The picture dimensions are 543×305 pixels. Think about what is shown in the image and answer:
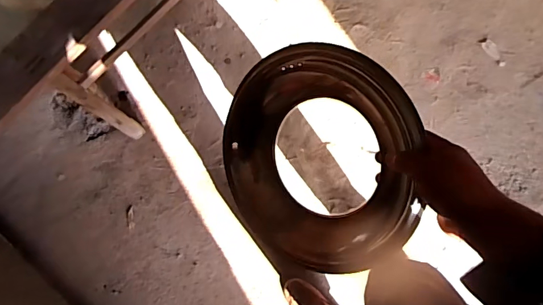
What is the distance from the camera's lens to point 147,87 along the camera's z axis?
1.53 m

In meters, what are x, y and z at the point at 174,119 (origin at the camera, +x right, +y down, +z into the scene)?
(-0.343, -0.116, 1.498)

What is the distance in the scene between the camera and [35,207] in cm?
161.6

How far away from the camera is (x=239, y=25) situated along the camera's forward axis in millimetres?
1516

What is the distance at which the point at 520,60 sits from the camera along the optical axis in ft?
4.48

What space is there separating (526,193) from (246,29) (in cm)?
107.8

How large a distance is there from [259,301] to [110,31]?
108.7cm

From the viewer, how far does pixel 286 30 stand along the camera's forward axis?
1511mm

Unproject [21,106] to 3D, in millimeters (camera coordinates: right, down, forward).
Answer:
(-652, -121, 1107)

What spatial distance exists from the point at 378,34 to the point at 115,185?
1066mm

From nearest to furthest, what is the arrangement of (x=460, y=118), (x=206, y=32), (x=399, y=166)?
(x=399, y=166), (x=460, y=118), (x=206, y=32)

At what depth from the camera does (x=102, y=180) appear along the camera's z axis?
4.942 ft

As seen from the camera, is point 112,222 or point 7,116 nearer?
point 7,116

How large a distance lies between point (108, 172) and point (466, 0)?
1.39m

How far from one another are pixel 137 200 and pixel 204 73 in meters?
0.51

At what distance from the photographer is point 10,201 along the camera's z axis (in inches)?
64.52

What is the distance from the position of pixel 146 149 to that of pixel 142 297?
0.51 metres

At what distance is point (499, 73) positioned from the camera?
4.520 ft

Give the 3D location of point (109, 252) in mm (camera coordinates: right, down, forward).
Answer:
(-560, 347, 1464)

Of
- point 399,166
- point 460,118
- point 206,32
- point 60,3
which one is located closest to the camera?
point 399,166

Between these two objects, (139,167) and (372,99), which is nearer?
(372,99)

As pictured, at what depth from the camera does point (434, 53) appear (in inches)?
57.17

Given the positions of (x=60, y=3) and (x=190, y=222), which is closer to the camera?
(x=60, y=3)
